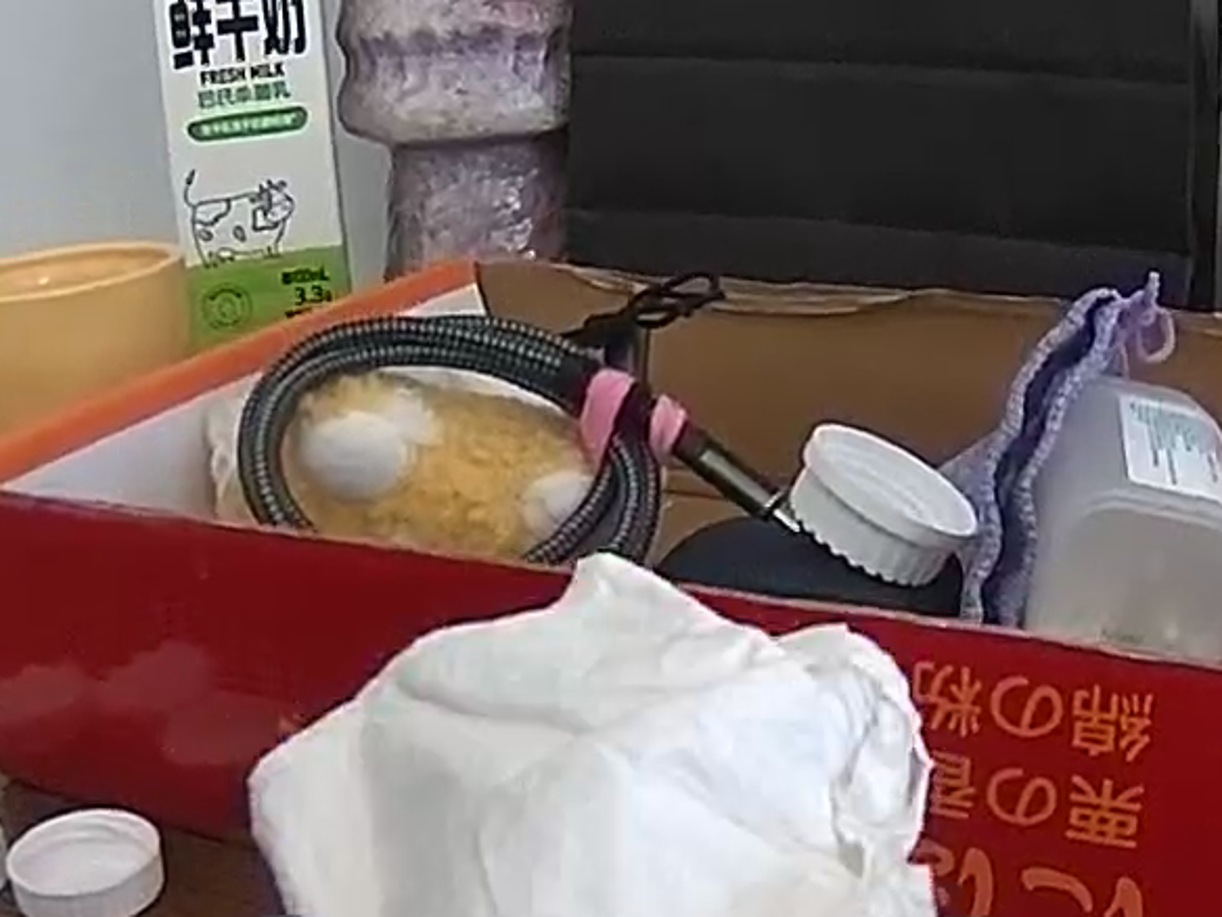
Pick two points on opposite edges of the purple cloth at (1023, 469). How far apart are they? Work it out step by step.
Physical span ~ 6.6 cm
Edge pixels: (965, 576), (1120, 294)
Apparent span = sqrt((1120 - 965)**2 + (576 - 294)**2) = 322 px
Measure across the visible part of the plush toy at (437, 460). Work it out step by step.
Physical span ~ 6.6 cm
Edge pixels: (284, 438), (589, 483)
Apparent span = sqrt((589 - 284)**2 + (483 - 438)**2) = 308 px
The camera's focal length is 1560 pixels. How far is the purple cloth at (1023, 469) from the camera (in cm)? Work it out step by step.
Depth = focal length * physical span / apparent span = 1560 * 6.6 / 322 = 32.0 cm
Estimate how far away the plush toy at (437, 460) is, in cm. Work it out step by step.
Depth = focal length * physical span / apparent span = 1560 * 6.6 / 308 = 33.4 cm
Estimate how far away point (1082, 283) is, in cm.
54.6
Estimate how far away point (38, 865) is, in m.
0.275
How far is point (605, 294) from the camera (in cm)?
46.7
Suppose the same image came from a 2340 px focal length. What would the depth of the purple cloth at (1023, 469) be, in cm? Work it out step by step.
Depth = focal length * physical span / apparent span = 2340 * 6.6 / 322 = 48.0 cm
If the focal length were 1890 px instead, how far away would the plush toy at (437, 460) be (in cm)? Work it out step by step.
Depth = focal length * physical span / apparent span = 1890 * 6.6 / 308 = 40.5 cm
